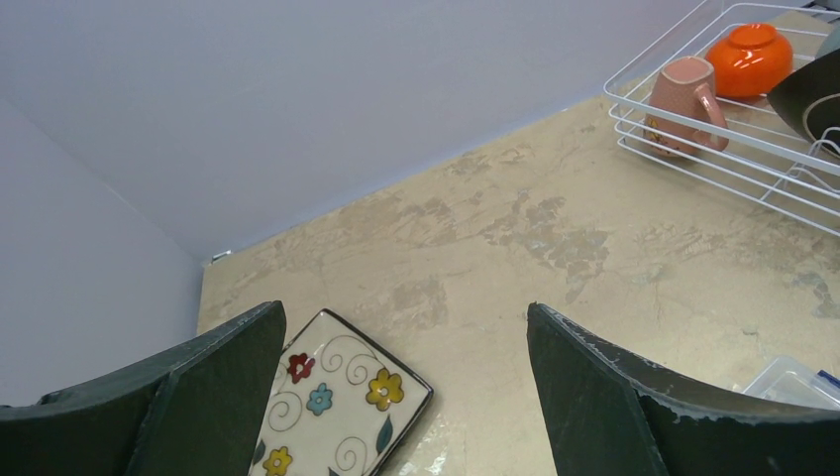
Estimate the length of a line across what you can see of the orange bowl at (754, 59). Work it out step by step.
Physical size ≈ 10.1 cm
Opposite edges: (740, 26), (762, 95)
Apparent size = √((762 - 740)² + (95 - 26)²) = 72 px
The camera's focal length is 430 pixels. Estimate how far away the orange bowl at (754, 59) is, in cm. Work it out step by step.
Distance from the camera = focal length · physical size / apparent size = 430 · 10.1 / 72 = 60.3 cm
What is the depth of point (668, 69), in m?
0.51
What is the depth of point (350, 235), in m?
0.70
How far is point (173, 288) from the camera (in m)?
0.70
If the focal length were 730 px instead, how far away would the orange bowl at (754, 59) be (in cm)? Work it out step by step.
Distance from the camera = focal length · physical size / apparent size = 730 · 10.1 / 72 = 102.4 cm
